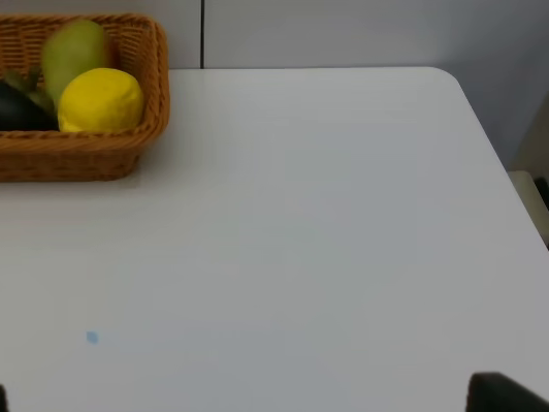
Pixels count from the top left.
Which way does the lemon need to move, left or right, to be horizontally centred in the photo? right
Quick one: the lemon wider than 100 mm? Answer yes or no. No.
